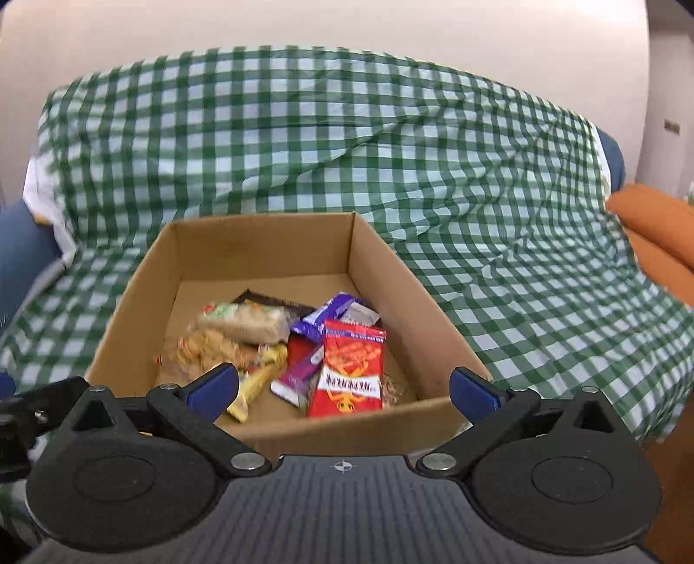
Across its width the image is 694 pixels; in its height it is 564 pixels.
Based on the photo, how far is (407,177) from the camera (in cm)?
70.8

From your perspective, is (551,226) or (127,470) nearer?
(127,470)

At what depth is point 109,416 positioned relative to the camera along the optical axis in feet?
0.208

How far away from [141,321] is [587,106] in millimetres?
1498

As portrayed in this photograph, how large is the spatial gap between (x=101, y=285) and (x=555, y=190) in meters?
1.193

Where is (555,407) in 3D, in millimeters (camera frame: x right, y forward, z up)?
(60, 74, -33)

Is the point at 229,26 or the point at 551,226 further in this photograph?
the point at 551,226

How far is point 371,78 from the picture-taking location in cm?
63.4

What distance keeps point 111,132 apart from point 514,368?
847 mm

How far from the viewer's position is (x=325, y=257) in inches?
19.52

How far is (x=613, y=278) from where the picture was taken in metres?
0.641

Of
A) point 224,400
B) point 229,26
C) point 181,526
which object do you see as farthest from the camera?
point 229,26

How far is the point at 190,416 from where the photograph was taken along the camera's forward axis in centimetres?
7.2

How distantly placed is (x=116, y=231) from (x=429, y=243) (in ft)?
2.311

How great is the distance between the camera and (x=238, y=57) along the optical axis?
552 mm

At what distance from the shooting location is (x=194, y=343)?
30.6 centimetres

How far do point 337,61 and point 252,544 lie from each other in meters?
0.799

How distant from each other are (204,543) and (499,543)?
0.044 m

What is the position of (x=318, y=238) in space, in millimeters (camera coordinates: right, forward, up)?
(-37, 475, 77)

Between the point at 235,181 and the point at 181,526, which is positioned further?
the point at 235,181

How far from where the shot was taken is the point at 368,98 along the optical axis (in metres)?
0.643

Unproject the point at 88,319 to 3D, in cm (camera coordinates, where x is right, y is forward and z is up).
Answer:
(-40.3, 39.4, -4.5)

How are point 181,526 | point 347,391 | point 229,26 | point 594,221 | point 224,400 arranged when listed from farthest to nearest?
1. point 594,221
2. point 229,26
3. point 347,391
4. point 224,400
5. point 181,526
